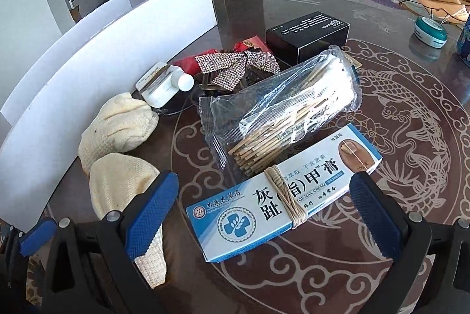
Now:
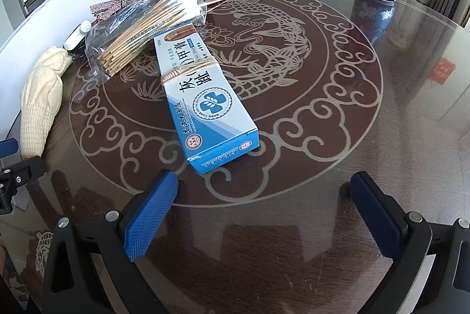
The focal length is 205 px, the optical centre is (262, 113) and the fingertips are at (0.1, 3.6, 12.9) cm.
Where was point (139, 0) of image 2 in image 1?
[283, 70]
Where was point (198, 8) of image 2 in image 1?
[352, 90]
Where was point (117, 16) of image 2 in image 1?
[260, 97]
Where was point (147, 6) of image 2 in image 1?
[298, 84]
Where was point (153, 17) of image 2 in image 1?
[310, 105]
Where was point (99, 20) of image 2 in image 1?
[218, 86]
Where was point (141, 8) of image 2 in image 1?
[290, 87]
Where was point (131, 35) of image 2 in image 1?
[281, 127]
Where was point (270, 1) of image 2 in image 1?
[401, 78]
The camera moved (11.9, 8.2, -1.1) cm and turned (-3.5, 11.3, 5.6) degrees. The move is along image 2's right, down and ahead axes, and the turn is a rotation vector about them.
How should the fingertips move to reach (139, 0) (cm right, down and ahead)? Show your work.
In image 1: (283, 70)
Lens distortion: too large to triangulate
Depth by eye ≈ 16.8 cm
Right of the camera ≈ -13.5 cm
Down from the camera ≈ -12.3 cm
From the fingertips = (right, down, depth) − fingertips = (-13.5, -12.3, 16.8) − (0.1, 3.6, 12.9) = (-13.6, -15.9, 3.9) cm
Between the fingers? no
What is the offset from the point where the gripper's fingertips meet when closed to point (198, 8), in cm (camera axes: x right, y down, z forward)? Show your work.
In image 1: (352, 90)
Lens distortion: too large to triangulate
Depth by eye ≈ 19.8 cm
Right of the camera ≈ -7.2 cm
Down from the camera ≈ -11.7 cm
From the fingertips = (right, down, depth) − fingertips = (-7.2, -11.7, 19.8) − (0.1, 3.6, 12.9) = (-7.3, -15.3, 6.9) cm
Between the fingers? no
